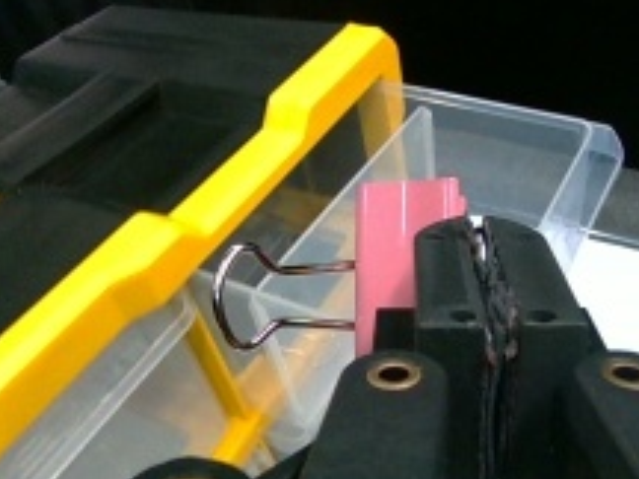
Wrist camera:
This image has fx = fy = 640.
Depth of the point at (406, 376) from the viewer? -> Roughly 2.9 inches.
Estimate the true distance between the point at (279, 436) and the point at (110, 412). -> approx 3.8 inches
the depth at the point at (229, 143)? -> 9.0 inches or so.
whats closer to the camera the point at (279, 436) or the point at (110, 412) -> The point at (110, 412) is nearer.
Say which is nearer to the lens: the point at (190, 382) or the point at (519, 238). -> The point at (519, 238) is nearer the lens.
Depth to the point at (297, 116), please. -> Depth: 8.9 inches.
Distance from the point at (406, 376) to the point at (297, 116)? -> It's about 6.4 inches.
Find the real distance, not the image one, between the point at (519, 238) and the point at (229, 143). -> About 5.6 inches apart.
